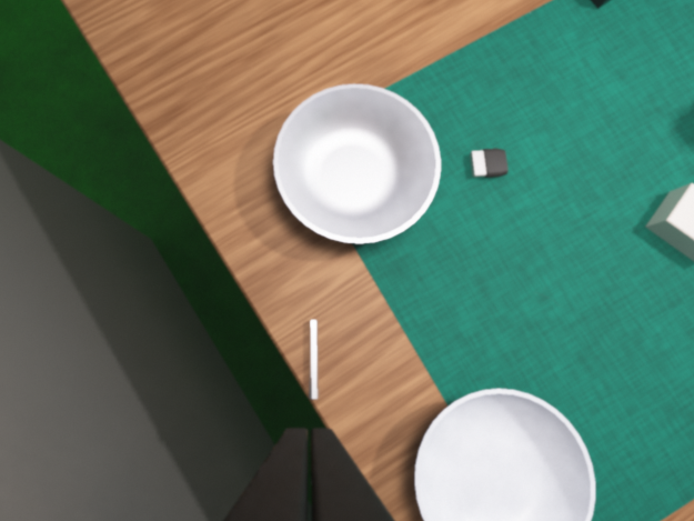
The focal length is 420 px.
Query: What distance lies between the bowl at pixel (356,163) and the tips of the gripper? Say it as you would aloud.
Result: Two hundred seventy-six millimetres.
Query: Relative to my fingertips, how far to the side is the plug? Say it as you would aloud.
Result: Right: one hundred forty-seven millimetres.
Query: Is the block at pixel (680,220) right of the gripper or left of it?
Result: Right.
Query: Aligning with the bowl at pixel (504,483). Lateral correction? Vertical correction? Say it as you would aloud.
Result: Right: one hundred forty-six millimetres, then down: one hundred forty-two millimetres.
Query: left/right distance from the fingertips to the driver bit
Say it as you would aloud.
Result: Right: four millimetres.
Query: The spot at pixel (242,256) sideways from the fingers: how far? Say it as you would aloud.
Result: Left: fifty-four millimetres.
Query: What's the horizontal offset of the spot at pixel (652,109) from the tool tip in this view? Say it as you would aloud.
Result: Right: two hundred ninety-four millimetres.
